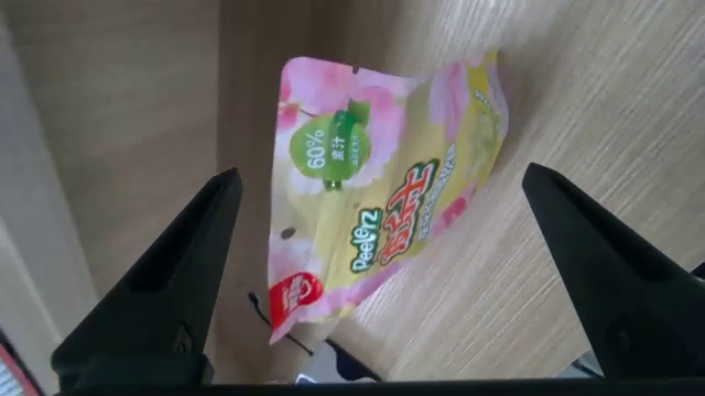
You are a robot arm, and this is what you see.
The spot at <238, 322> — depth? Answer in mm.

About 719 millimetres.

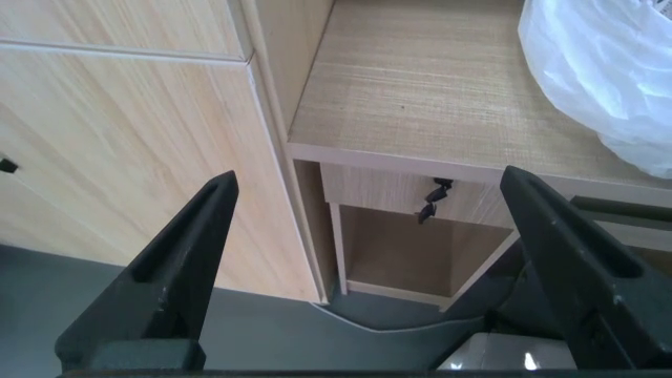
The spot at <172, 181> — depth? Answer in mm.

About 436 millimetres.

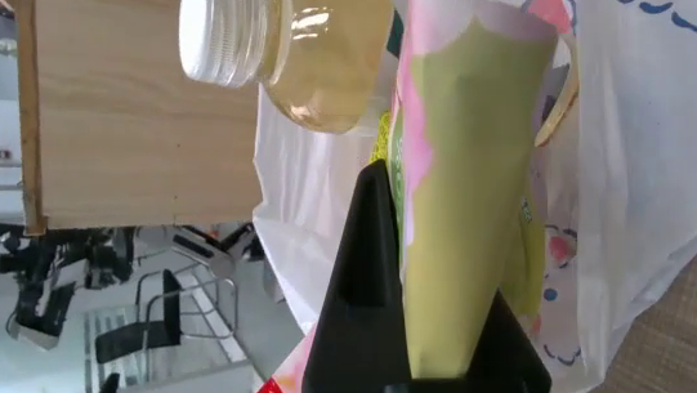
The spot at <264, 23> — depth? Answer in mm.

About 138 millimetres.

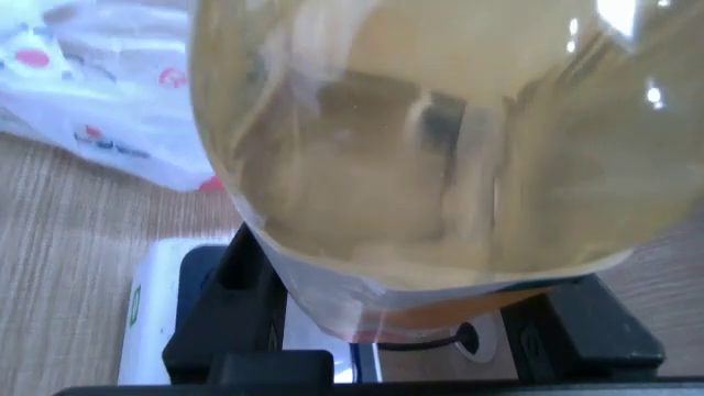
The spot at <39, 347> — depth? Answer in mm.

About 167 millimetres.

